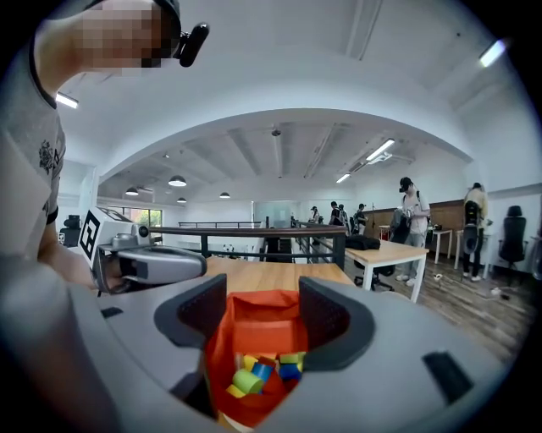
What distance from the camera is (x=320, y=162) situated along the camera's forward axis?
4.653m

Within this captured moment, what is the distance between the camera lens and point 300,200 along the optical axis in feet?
18.314

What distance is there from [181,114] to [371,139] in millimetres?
4470

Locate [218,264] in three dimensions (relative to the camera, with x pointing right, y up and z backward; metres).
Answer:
(-0.328, -0.351, -0.854)

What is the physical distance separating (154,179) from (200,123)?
218.94 inches

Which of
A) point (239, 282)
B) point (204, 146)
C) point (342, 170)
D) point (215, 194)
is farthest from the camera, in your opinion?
point (215, 194)

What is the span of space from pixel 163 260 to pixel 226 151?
4.683m

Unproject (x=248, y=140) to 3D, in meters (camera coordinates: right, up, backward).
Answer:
(-0.473, 2.280, -3.576)

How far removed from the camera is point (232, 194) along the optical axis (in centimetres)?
603.9

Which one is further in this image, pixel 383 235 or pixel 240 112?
pixel 383 235

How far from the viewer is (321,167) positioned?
16.434 ft

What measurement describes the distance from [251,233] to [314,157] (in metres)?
4.272

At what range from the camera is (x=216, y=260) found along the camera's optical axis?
3.117 feet

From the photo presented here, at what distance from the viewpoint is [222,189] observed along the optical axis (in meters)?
6.082

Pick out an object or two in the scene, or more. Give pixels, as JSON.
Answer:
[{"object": "container", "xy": [253, 334]}]

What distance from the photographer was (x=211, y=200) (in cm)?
603.0

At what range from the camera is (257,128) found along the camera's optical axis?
3047 mm

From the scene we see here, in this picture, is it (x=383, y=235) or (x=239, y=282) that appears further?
(x=383, y=235)
